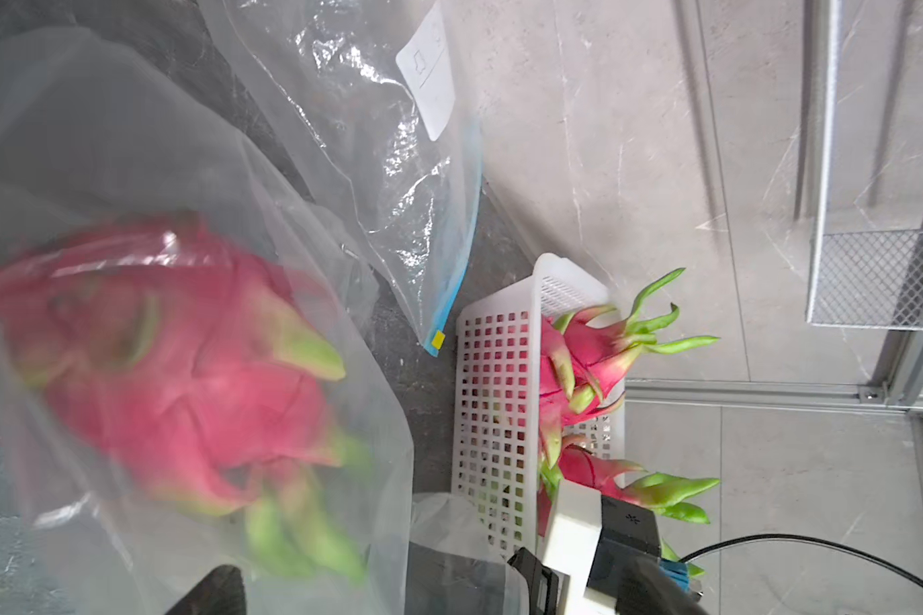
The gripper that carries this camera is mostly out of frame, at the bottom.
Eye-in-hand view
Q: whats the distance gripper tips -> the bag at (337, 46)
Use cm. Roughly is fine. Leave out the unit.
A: 25
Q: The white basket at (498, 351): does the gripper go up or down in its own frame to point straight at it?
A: down
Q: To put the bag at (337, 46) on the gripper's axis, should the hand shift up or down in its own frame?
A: up
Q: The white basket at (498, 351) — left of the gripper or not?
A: no
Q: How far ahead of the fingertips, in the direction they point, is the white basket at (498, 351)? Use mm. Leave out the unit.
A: 293
